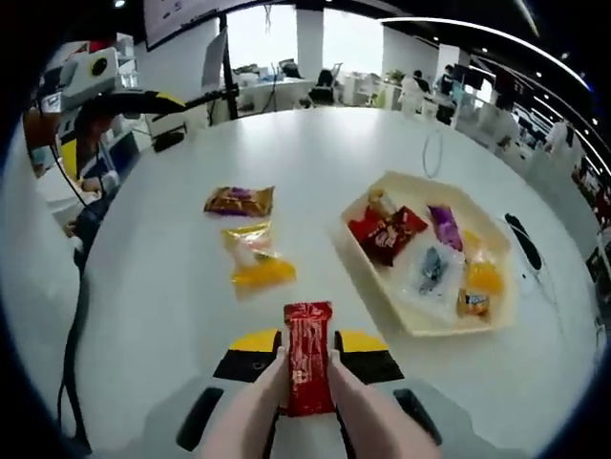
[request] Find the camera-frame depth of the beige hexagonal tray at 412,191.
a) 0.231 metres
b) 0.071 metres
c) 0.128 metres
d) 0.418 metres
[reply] a)
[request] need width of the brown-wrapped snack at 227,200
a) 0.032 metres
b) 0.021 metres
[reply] a)
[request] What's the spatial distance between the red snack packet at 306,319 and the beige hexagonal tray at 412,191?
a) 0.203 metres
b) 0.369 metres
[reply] a)
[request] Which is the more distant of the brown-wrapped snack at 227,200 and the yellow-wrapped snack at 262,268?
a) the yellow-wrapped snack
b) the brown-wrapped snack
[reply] b)
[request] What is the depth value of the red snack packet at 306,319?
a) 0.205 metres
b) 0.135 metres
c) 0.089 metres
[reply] b)
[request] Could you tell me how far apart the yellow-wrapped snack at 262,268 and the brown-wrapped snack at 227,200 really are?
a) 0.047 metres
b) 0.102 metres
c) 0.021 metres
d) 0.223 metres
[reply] b)
